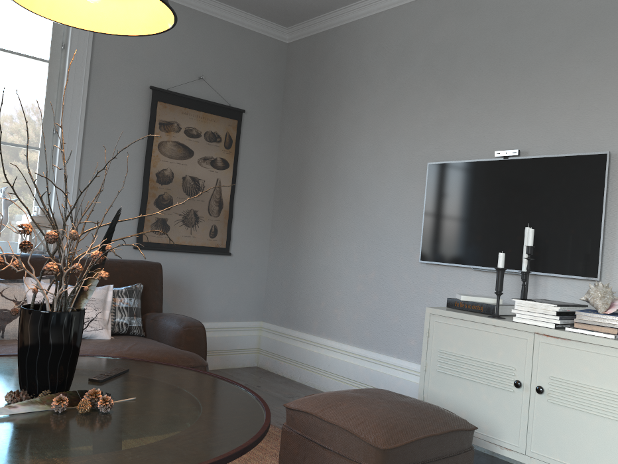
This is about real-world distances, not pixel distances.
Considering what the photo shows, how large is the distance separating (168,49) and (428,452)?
3281 mm

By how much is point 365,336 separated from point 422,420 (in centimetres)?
180

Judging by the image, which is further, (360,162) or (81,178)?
(360,162)

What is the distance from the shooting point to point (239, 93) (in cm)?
457

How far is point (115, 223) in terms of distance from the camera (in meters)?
1.81

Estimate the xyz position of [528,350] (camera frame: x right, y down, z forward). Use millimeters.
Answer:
(923, 496, 2492)

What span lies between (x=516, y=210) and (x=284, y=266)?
2.03 m

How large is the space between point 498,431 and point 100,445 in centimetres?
180

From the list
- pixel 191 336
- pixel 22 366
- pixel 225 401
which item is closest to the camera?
pixel 22 366

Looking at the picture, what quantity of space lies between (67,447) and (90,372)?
0.74 meters

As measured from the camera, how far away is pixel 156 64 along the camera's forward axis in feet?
13.5

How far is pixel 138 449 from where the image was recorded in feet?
4.59

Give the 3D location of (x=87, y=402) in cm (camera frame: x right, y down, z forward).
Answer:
(-61, 47, 162)

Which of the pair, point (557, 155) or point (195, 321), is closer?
point (557, 155)

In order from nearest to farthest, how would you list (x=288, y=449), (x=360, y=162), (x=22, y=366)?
(x=22, y=366) → (x=288, y=449) → (x=360, y=162)

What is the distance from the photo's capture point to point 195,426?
5.28 ft

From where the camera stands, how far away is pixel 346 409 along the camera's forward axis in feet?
7.02

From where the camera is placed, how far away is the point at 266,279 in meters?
4.81

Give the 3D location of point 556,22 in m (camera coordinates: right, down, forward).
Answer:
(1.28, -1.09, 3.07)

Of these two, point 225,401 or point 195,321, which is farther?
point 195,321

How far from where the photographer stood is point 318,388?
4160 millimetres

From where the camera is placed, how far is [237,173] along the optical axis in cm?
458

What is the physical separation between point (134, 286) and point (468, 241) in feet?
6.22
